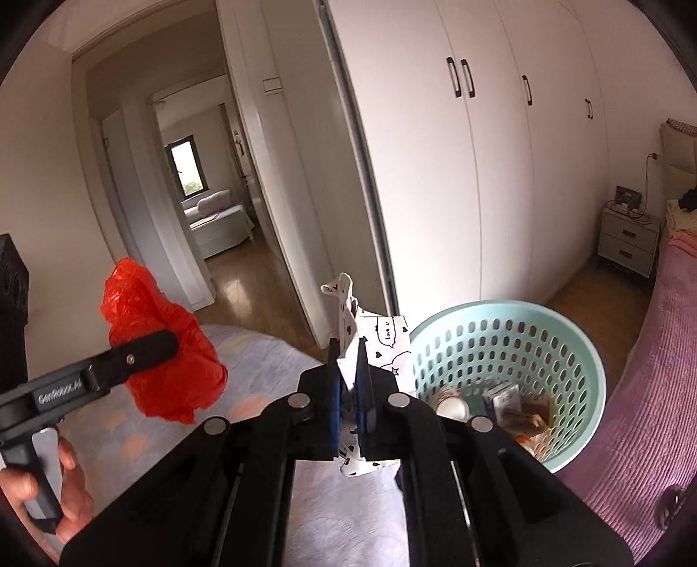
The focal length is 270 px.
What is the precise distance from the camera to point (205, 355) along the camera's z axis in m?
0.14

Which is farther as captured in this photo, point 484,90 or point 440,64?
point 484,90

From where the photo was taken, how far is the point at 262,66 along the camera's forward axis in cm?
79.8

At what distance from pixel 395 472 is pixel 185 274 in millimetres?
2422

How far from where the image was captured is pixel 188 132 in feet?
12.15

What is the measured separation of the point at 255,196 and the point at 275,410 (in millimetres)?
3060

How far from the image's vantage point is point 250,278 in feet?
8.53

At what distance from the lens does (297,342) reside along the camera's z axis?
1571 mm

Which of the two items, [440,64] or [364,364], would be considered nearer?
[364,364]

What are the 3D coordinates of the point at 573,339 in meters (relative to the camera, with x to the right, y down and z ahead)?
(0.313, 0.079, 0.270)

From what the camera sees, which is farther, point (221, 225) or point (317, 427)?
point (221, 225)

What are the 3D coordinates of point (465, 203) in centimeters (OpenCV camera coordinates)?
(33.4, -22.5, 69.3)

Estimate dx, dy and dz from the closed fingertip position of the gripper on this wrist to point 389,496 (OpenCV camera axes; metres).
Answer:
(0.033, 0.138, 0.038)

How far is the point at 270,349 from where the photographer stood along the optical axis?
0.36 meters

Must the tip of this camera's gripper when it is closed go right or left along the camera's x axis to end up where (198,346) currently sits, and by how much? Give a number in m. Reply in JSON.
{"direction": "left", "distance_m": 0.092}

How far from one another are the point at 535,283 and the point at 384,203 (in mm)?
934

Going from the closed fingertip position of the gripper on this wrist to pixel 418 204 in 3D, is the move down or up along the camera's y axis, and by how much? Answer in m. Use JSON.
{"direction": "up", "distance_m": 0.227}

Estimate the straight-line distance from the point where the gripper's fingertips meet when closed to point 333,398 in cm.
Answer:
4.6

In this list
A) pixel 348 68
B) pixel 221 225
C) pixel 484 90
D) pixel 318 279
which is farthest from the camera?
pixel 221 225

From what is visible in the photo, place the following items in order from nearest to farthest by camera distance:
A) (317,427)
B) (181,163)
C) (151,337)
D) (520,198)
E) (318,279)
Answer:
(317,427), (151,337), (520,198), (318,279), (181,163)

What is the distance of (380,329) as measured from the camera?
0.13m

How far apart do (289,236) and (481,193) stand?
779 mm

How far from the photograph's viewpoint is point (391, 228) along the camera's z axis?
2.043 feet

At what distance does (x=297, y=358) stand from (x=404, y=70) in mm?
644

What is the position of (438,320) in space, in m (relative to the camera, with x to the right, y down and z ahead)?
(0.127, 0.053, 0.360)

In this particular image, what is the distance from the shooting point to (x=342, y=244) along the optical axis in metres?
1.03

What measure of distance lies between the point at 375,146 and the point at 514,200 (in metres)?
0.58
